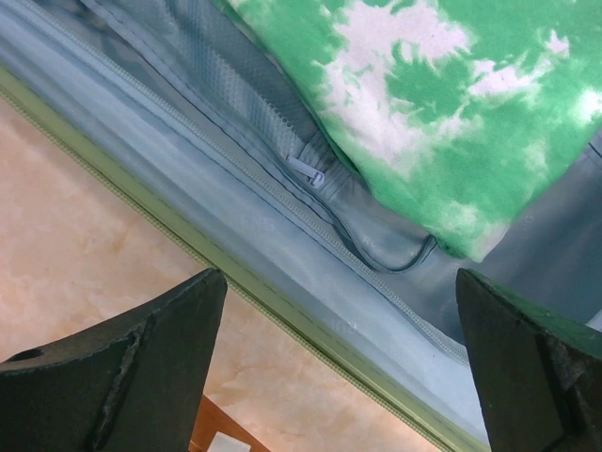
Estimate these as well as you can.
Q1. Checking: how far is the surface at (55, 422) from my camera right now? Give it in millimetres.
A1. 65 mm

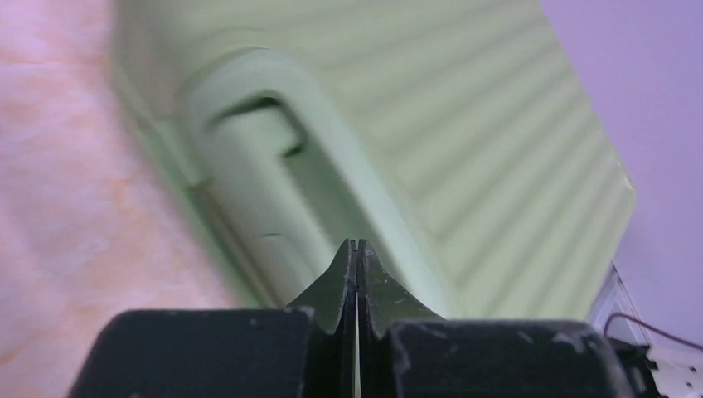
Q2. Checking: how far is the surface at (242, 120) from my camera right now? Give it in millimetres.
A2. 178 mm

